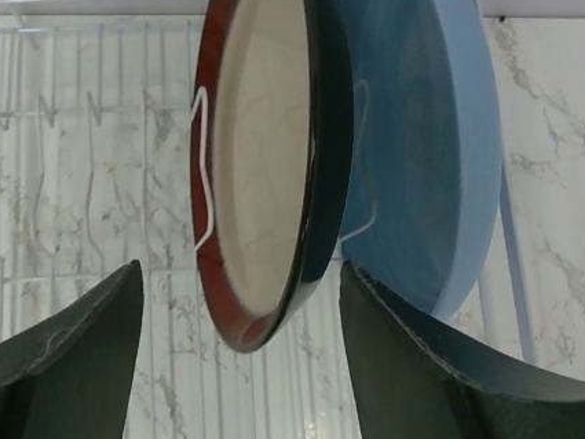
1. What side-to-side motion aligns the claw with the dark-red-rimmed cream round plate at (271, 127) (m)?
0.015 metres right
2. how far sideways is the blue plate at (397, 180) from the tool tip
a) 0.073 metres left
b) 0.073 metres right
b)
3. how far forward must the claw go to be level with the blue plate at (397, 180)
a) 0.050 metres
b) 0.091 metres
b)
